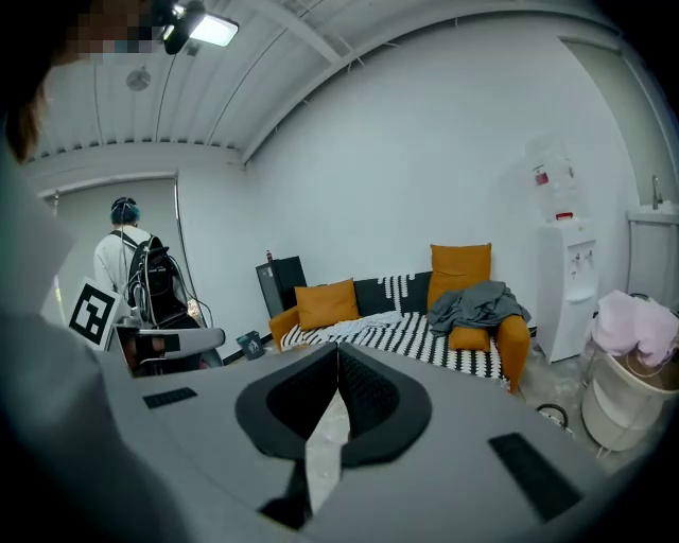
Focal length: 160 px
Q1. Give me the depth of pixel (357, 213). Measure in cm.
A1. I'd estimate 133.1 cm.

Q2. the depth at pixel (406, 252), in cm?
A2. Estimated at 116.7 cm.

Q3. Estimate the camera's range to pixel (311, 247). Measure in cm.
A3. Somewhere near 170.9 cm.

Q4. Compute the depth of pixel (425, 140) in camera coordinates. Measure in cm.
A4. It's roughly 89.2 cm from the lens.

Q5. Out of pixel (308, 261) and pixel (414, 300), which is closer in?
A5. Pretty sure it's pixel (414, 300).

